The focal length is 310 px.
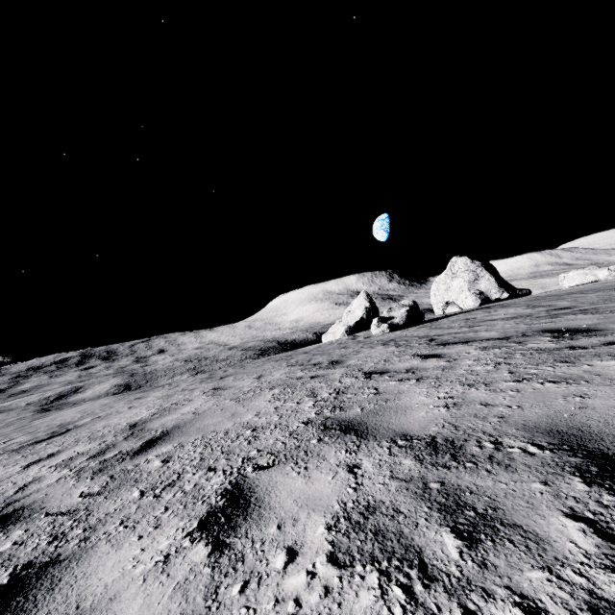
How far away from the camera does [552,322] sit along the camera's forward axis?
574 cm

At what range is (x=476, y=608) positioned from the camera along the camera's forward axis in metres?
0.90

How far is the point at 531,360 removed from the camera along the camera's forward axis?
3342mm

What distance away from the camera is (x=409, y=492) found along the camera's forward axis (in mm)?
1517

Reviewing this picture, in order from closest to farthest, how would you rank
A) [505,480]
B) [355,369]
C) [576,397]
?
[505,480] → [576,397] → [355,369]

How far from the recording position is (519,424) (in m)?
1.94

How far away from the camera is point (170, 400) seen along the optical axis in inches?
280

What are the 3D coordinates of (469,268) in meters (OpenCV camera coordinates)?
(15.44, -3.71, 29.33)

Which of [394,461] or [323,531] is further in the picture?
[394,461]

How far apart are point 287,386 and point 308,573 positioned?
4.12 meters

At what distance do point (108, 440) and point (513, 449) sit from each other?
4946 millimetres

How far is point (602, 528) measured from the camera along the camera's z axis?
1.06 m

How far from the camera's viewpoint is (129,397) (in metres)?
10.7

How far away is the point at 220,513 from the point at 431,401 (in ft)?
6.37

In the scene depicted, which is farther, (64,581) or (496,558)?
(64,581)

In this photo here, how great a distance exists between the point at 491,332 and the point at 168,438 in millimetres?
6143

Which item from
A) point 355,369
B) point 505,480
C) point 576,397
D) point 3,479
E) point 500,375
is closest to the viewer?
point 505,480

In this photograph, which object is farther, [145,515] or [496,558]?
[145,515]

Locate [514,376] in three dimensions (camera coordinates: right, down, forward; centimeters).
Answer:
(198, 66, 294)

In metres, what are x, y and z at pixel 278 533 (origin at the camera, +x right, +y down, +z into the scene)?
(-0.14, 1.07, 1.45)

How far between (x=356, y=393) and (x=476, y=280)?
29511 millimetres

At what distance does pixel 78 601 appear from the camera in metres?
1.33

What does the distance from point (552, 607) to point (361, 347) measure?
8.71 m
